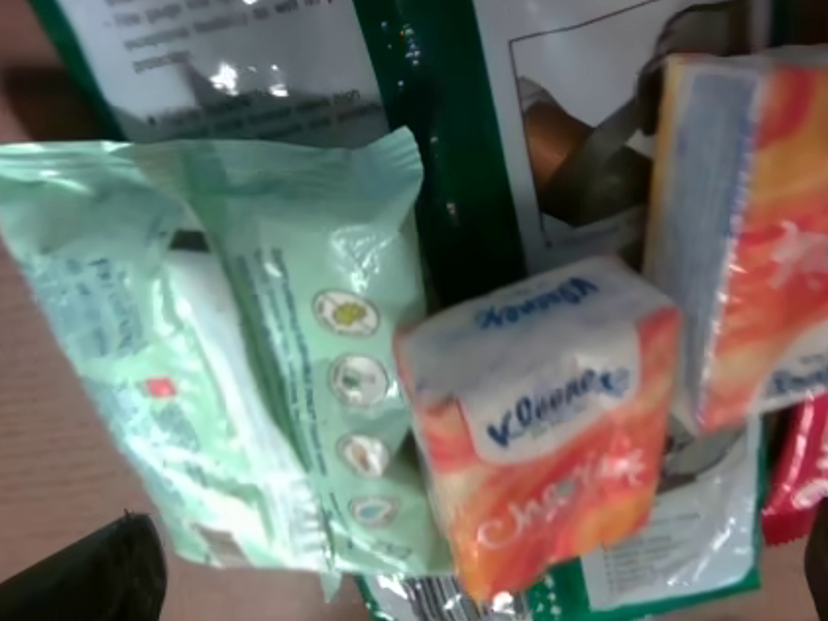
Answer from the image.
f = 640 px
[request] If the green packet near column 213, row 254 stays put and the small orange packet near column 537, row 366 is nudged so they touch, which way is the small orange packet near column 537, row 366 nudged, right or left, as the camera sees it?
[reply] left
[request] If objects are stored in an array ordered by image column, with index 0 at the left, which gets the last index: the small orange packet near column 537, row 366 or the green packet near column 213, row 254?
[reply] the small orange packet
